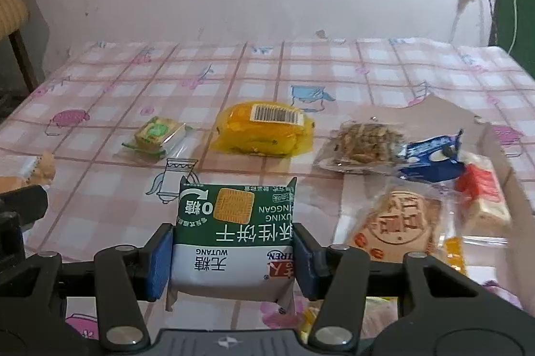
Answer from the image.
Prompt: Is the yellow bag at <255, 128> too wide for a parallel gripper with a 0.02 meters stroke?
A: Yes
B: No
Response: A

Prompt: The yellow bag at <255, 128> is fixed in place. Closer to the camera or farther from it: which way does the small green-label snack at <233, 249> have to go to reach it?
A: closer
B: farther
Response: B

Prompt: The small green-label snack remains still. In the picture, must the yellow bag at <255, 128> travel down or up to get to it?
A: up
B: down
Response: B

